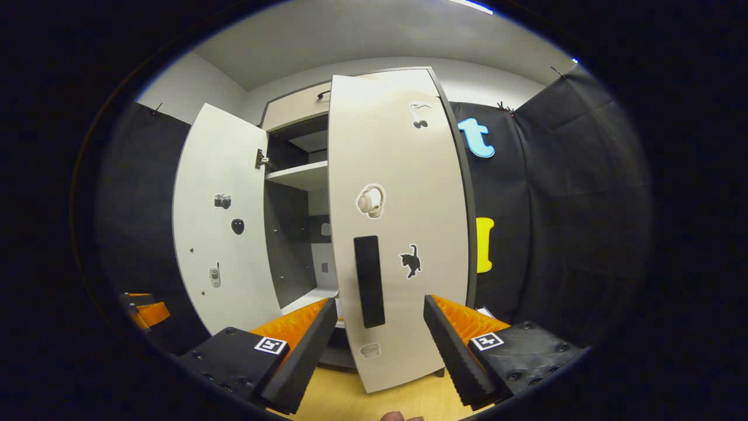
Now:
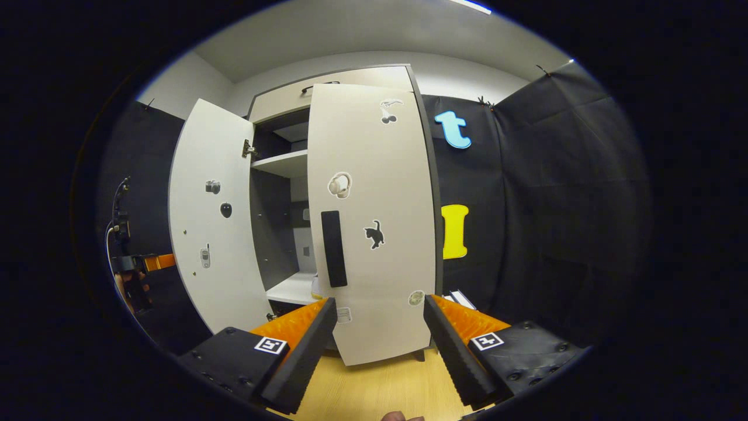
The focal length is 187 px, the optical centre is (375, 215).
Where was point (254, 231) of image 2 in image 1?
[269, 248]
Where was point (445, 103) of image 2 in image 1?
[466, 110]
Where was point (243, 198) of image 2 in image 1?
[257, 213]
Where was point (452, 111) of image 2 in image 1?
[473, 118]
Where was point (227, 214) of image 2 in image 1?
[238, 230]
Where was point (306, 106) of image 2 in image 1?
[324, 113]
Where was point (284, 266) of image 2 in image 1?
[301, 282]
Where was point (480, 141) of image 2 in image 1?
[503, 149]
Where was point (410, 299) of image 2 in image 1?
hidden
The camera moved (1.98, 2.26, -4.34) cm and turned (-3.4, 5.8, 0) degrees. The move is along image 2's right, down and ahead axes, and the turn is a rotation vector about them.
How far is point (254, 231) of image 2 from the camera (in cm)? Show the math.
Same point in image 1: (269, 248)
Lens distortion: too large to triangulate
Depth by eye ≈ 47.0 cm
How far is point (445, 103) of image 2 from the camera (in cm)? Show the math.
Same point in image 1: (466, 110)
Lens distortion: too large to triangulate
Depth by eye ≈ 92.7 cm
